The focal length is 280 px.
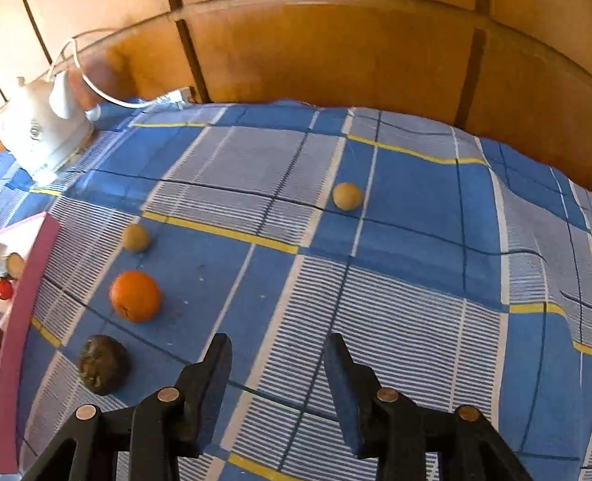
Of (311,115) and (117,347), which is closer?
(117,347)

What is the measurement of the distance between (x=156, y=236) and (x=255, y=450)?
0.655ft

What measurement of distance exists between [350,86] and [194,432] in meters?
0.39

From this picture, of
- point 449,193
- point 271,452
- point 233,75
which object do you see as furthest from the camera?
point 233,75

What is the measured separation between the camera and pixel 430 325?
7.08 inches

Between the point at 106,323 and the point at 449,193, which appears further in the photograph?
the point at 449,193

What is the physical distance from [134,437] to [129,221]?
0.838 ft

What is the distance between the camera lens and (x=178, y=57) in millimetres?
350

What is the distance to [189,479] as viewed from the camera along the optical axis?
123mm

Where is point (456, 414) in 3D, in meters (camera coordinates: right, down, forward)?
(0.050, 0.051, 0.064)

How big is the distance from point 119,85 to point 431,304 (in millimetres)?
594

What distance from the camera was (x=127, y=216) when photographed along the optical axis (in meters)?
0.26

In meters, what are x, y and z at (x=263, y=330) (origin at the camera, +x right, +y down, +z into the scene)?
(-0.022, 0.061, 0.186)

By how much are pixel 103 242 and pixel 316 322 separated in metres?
0.23

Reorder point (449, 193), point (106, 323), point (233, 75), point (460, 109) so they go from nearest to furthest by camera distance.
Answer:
point (106, 323) < point (449, 193) < point (460, 109) < point (233, 75)

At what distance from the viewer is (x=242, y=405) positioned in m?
0.15

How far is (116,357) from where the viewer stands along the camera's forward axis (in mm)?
156

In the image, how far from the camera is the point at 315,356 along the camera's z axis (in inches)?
6.79

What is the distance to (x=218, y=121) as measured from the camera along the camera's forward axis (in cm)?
34.6

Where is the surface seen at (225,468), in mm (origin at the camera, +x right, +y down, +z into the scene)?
(-41, 140, 129)

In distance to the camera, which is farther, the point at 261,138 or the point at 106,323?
the point at 261,138

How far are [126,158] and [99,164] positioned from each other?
4.6 cm

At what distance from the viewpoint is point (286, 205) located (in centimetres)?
24.9
